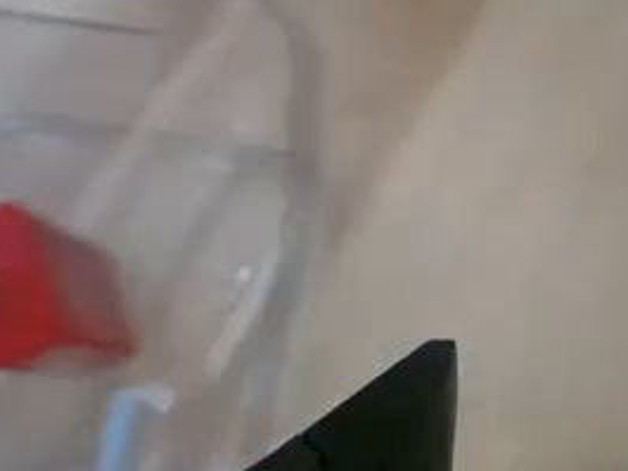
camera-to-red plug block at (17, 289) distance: 9.6 inches.
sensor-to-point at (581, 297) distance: 10.7 inches.
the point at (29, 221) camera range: 10.1 inches.
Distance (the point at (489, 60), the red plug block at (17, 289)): 7.2 inches.
